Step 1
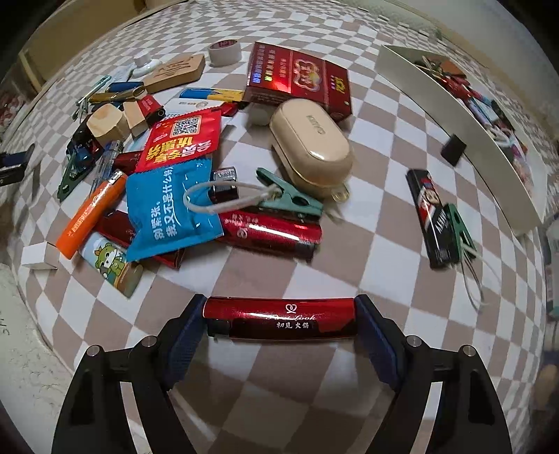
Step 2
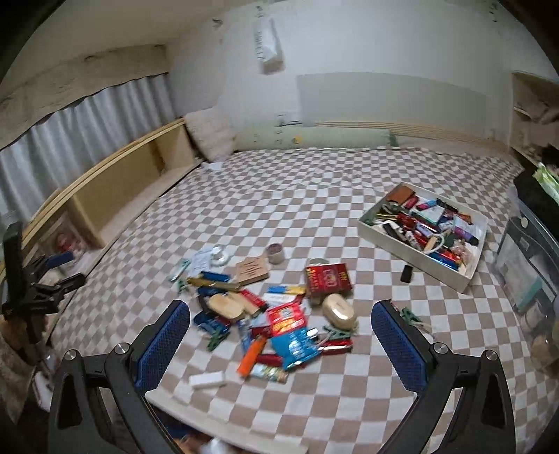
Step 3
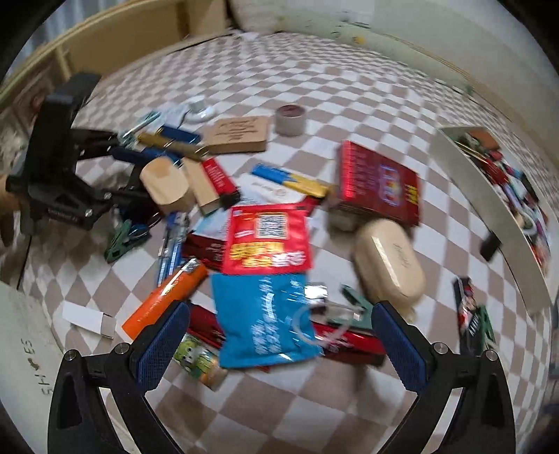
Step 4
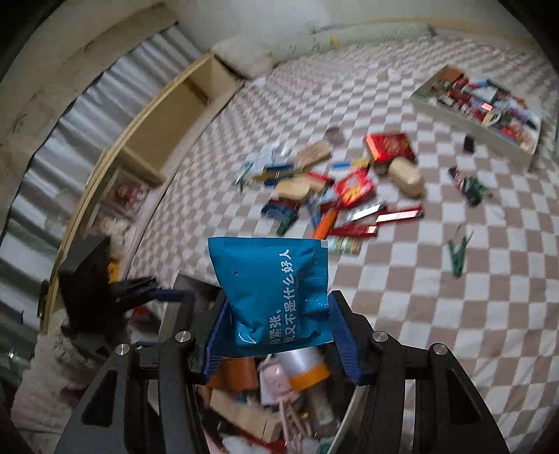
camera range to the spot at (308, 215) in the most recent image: 0.403 m
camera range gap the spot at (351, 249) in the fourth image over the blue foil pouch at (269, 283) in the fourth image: 0.216 m
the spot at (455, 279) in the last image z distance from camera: 0.217 m
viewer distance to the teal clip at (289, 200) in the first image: 0.130 m
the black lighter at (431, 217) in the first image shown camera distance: 0.129 m
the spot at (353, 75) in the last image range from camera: 0.558 m
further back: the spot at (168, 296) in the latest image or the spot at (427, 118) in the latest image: The spot at (427, 118) in the latest image
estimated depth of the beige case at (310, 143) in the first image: 0.114 m
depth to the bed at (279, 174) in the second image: 0.888 m
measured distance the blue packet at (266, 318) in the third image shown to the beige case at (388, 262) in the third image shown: 0.089 m
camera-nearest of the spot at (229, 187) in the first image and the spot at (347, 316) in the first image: The spot at (347, 316) in the first image
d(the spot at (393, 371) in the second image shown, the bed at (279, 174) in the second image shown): 0.814 m
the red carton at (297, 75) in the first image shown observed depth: 0.132 m
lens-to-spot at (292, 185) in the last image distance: 0.429 m
